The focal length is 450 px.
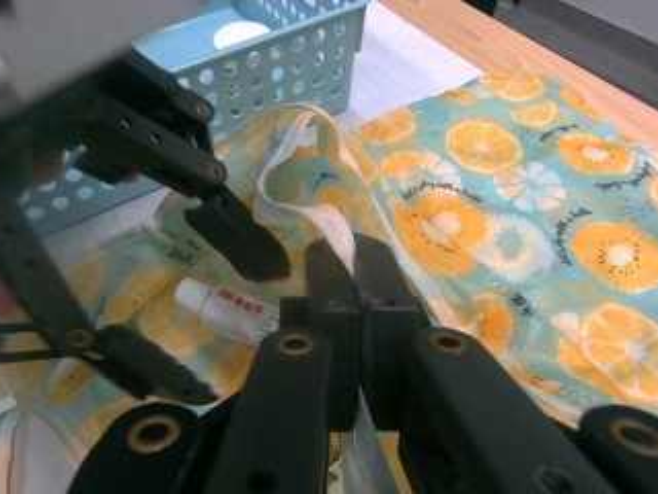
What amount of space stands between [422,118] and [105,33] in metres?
0.25

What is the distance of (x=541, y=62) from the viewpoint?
0.40 metres

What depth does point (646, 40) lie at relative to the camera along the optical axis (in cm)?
138.5

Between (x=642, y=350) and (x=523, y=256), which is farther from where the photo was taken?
(x=523, y=256)

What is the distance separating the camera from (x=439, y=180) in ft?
0.95

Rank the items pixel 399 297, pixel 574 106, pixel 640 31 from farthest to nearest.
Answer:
1. pixel 640 31
2. pixel 574 106
3. pixel 399 297

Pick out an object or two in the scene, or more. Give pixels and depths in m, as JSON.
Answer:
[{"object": "tube", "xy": [229, 309], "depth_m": 0.192}]

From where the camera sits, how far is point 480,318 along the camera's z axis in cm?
23.8

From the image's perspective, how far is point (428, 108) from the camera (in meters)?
0.33

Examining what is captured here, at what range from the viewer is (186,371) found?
12.8 centimetres

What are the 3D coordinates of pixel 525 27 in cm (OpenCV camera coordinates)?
(67.5, -75.6, 157.1)

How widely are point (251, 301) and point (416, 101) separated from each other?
21.6cm

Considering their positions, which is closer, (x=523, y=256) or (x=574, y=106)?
(x=523, y=256)

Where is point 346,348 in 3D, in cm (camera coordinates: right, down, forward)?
(0.3, 1.8, 8.2)

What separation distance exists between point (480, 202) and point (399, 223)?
53 millimetres

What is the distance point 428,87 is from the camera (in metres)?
0.35

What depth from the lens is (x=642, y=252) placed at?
0.26 metres

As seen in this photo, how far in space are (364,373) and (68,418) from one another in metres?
0.19
